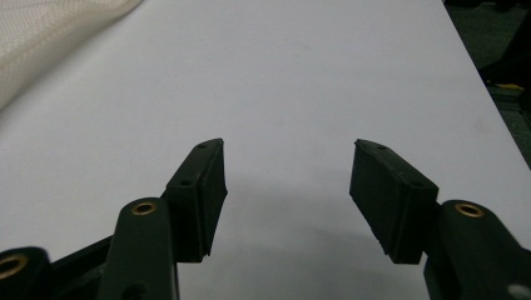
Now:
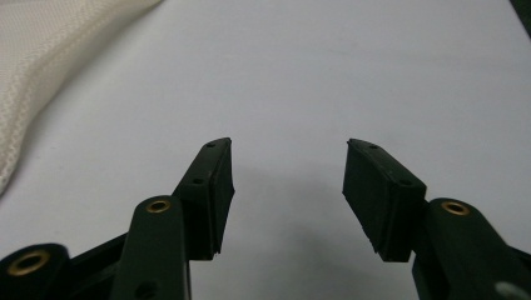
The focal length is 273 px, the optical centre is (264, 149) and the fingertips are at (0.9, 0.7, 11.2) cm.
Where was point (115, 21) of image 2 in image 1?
[78, 30]
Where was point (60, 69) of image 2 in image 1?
[17, 73]
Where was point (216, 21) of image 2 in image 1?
[180, 30]
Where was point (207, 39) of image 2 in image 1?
[170, 46]
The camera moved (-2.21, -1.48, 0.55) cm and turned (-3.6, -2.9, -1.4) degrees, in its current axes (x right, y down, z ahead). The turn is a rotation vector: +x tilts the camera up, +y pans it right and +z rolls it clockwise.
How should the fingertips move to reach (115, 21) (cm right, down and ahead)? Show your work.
In image 1: (78, 30)
Lens distortion: small, but the shift is too small to rely on once the turn is undone
Depth by eye ≈ 24.9 cm
Right of the camera ≈ -13.7 cm
Down from the camera ≈ -11.8 cm
From the fingertips = (right, down, depth) − fingertips = (-13.7, -11.8, 24.9) − (0.9, 0.7, 11.2) = (-14.6, -12.5, 13.7) cm
Would closing now pinch that exact spot? no
